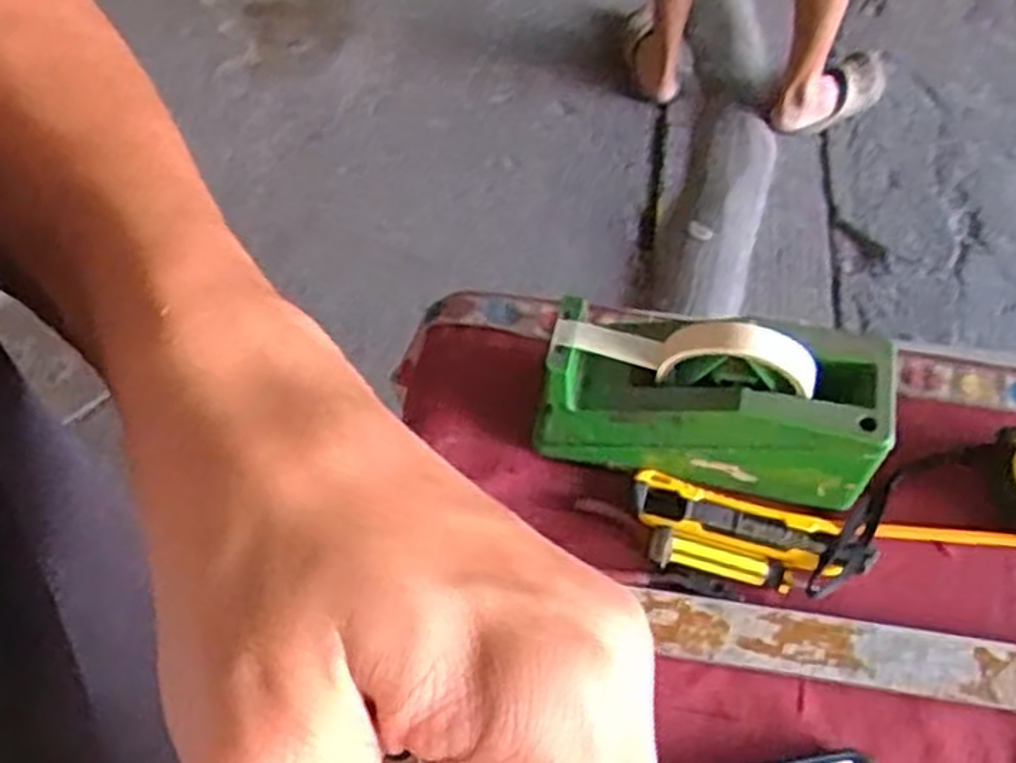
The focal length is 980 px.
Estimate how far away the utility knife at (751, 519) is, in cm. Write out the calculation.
Opposite edges: (634, 487), (834, 539)
Real size across the line of sight ≈ 12.7 cm
Size in the image = √((834 - 634)² + (539 - 487)²) = 207 px
Depth = focal length × real size / size in the image = 980 × 12.7 / 207 = 60.1 cm
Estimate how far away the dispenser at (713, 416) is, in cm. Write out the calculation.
Opposite edges: (544, 372), (896, 431)
Real size across the line of sight ≈ 21.6 cm
Size in the image = √((896 - 544)² + (431 - 372)²) = 357 px
Depth = focal length × real size / size in the image = 980 × 21.6 / 357 = 59.3 cm
